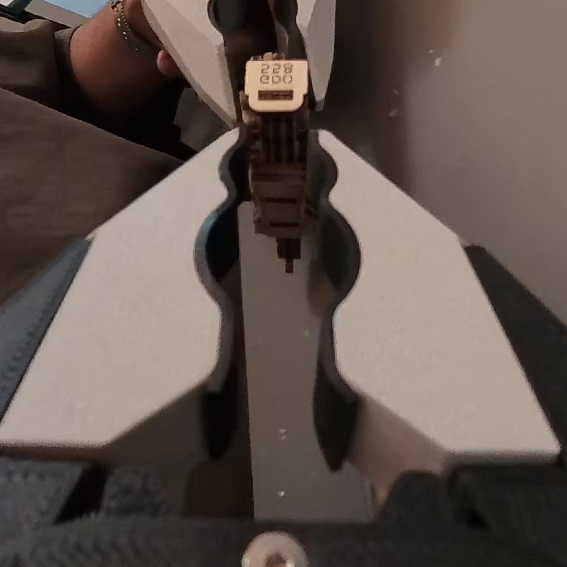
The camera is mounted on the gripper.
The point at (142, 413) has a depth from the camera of 7.1 cm.
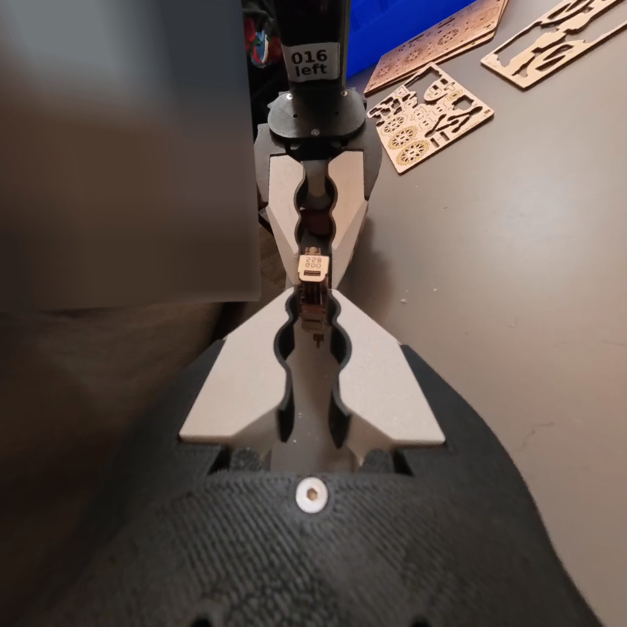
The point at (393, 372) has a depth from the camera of 8.2 cm.
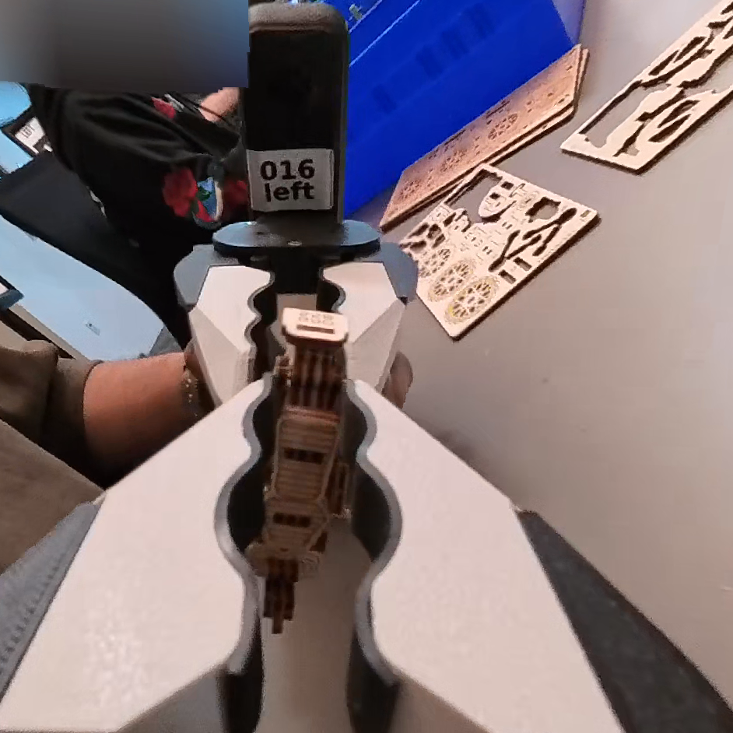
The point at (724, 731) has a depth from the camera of 6.4 cm.
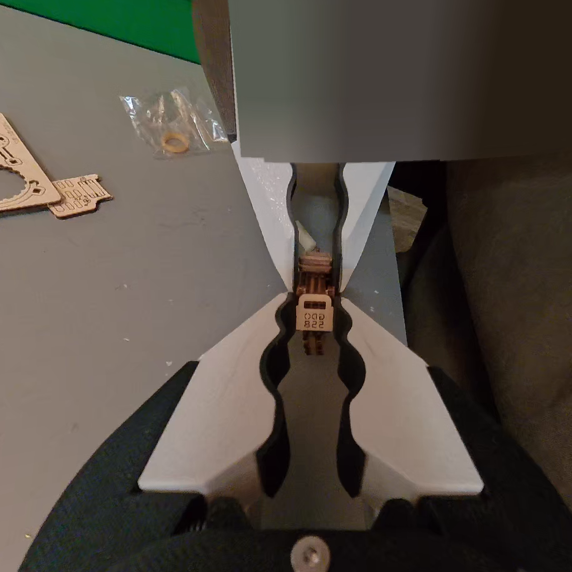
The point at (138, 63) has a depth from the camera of 35.7 cm.
